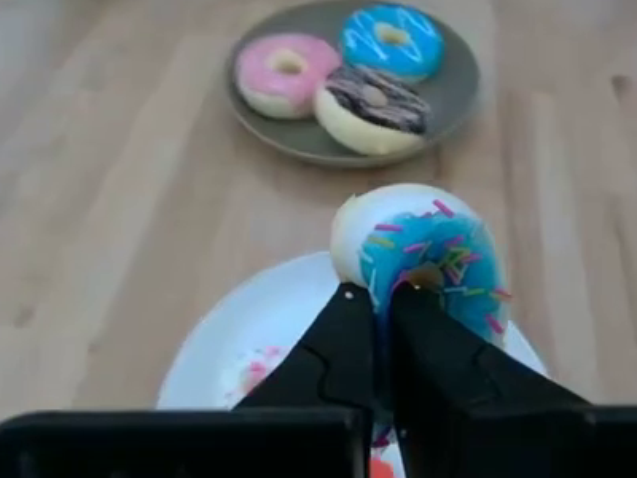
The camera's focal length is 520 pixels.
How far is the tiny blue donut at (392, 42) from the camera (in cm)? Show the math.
Real size ≈ 8.2 cm
Edge pixels: (344, 24), (441, 54)
Size in pixels = √((441 - 344)² + (54 - 24)²) = 102 px
Distance from the camera = focal length · real size / size in pixels = 520 · 8.2 / 102 = 41.8 cm
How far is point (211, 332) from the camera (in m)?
0.28
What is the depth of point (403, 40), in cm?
41.3
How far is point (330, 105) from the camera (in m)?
0.34
